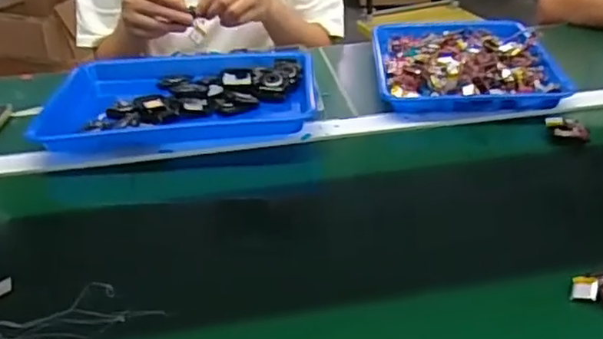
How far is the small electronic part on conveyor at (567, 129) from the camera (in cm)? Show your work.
Opposite edges: (545, 126), (589, 132)
True size ≈ 5.3 cm
Size in pixels = √((589 - 545)² + (132 - 126)²) = 44 px
Focal length ≈ 610 px
Distance from the camera = focal length × true size / size in pixels = 610 × 5.3 / 44 = 73.5 cm
